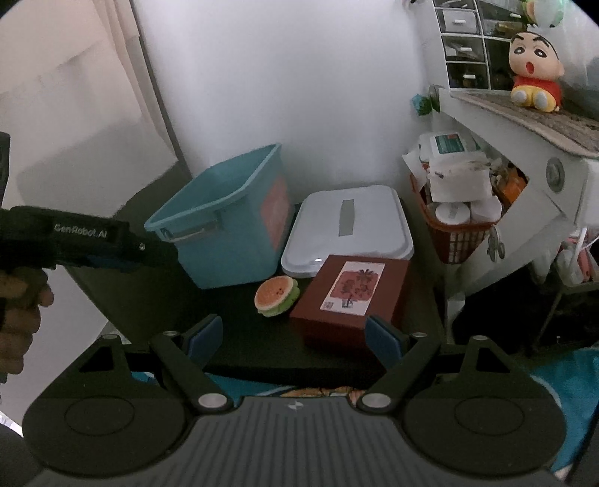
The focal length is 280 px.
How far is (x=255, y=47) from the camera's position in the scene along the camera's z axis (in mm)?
471

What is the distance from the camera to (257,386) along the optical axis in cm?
28.6

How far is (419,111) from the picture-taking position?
1.466 feet

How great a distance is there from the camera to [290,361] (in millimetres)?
292

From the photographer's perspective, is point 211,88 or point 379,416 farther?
point 211,88

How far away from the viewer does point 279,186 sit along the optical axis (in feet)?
1.612

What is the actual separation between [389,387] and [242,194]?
0.309 metres

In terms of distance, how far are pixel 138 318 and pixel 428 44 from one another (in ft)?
2.224

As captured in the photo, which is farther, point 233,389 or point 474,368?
point 233,389

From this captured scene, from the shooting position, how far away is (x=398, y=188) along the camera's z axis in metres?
0.601

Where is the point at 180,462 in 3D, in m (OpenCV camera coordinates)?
(-0.020, 0.036, 0.035)

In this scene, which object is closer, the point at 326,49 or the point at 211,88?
the point at 326,49

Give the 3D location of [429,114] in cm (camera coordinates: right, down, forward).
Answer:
(27.0, -27.6, 45.8)

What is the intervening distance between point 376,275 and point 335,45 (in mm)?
465

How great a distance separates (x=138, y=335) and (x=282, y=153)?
1.597ft

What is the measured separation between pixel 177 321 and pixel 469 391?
44.7 centimetres

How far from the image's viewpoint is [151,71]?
53.1cm

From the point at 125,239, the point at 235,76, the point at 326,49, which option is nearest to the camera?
the point at 125,239

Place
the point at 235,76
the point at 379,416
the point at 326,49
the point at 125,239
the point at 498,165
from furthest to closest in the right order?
the point at 235,76, the point at 326,49, the point at 498,165, the point at 125,239, the point at 379,416

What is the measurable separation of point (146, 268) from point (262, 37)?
0.518 metres

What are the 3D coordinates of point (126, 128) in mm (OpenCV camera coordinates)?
(-356, -263, 466)

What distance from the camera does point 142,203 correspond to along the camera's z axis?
1.552ft

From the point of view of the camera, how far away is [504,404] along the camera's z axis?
4.3 cm
